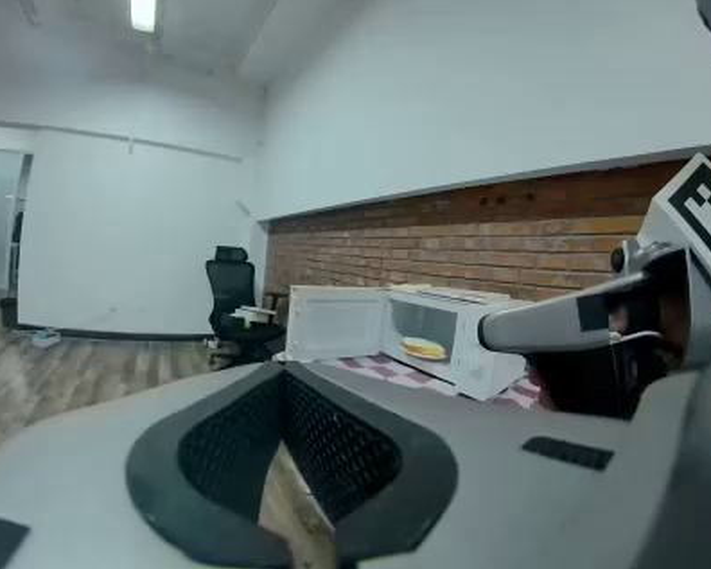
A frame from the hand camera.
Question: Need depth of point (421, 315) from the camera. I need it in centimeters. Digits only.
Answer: 118.2

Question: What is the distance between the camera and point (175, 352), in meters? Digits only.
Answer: 2.277

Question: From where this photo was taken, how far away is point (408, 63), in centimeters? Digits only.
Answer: 111.8

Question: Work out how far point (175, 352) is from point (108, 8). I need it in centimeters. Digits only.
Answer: 365.1

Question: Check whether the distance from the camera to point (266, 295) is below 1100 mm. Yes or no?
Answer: No

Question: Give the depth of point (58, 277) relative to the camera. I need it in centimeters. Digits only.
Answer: 165.8

